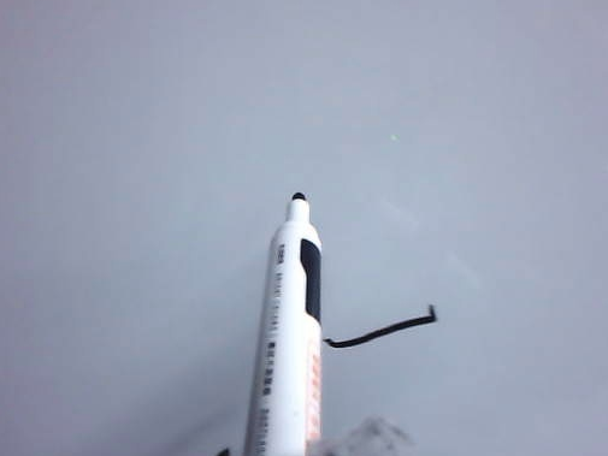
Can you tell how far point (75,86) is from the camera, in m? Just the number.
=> 0.277
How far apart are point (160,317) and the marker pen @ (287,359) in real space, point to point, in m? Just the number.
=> 0.157
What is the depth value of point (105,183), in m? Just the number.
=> 0.270
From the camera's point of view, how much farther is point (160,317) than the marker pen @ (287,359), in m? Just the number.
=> 0.143
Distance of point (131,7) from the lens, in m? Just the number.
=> 0.269
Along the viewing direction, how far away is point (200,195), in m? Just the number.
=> 0.256
